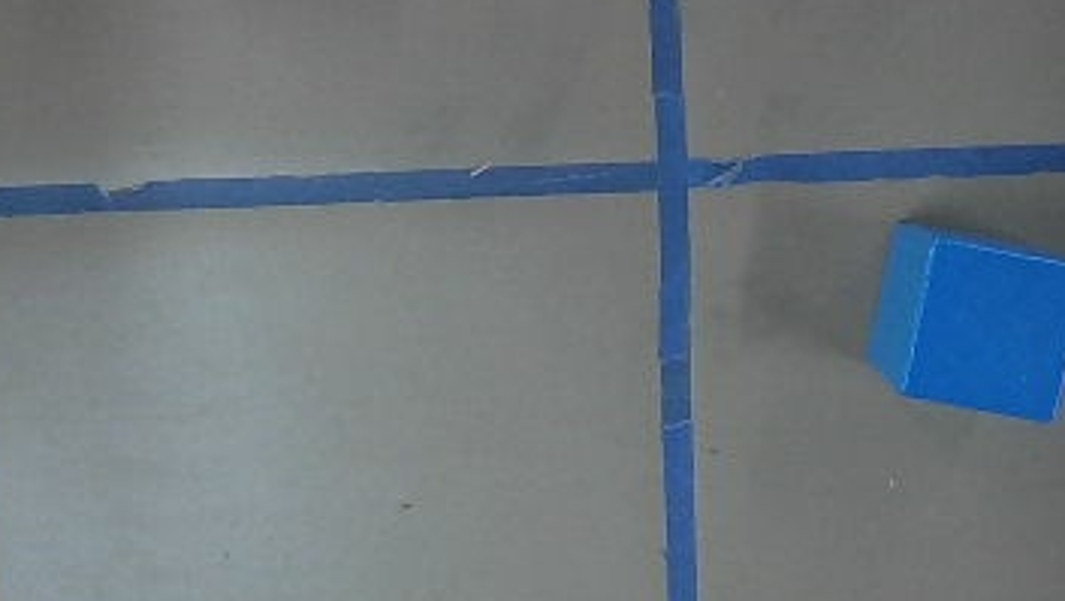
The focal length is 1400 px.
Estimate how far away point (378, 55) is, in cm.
45.9
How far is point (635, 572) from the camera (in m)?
0.48
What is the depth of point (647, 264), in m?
0.47
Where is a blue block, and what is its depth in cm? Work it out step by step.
Location: (982, 318)
Opposite edges: (959, 404), (996, 243)
Apparent size = √((996 − 959)² + (404 − 243)²) = 165 px
Physical size ≈ 4.9 cm
Distance from the camera = focal length × physical size / apparent size = 1400 × 4.9 / 165 = 41.6 cm
